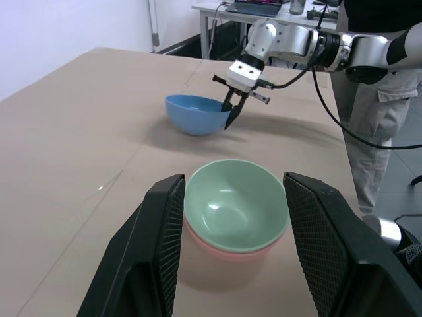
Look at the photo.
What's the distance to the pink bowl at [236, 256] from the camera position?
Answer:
0.282 m
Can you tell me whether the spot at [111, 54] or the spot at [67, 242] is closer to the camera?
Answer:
the spot at [67, 242]
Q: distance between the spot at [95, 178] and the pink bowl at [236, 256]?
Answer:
0.275 m
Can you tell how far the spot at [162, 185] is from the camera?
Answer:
0.086 m
